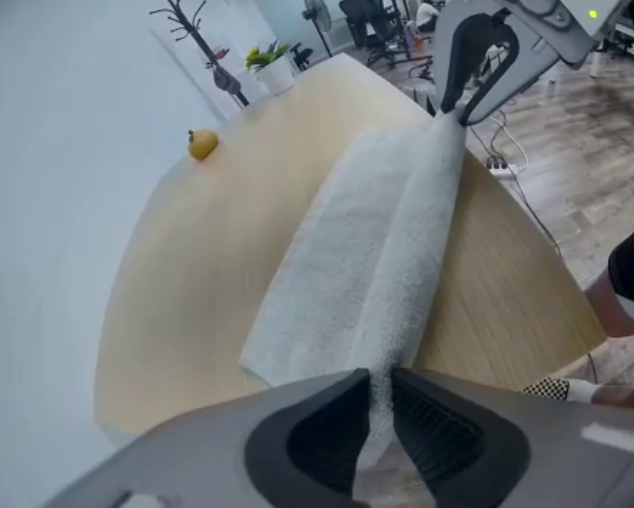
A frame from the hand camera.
the depth at point x=315, y=191? Tell me briefly.
24.8 centimetres from the camera.
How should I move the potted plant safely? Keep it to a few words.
Hold the pot, keep it upright.
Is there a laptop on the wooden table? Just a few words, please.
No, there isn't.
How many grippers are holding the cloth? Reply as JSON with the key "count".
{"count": 2}
How far is the towel seen at x=372, y=232 from where the picture was taken? Tell me briefly.
About 17.5 centimetres from the camera.
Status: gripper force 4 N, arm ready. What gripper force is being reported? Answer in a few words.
4 N
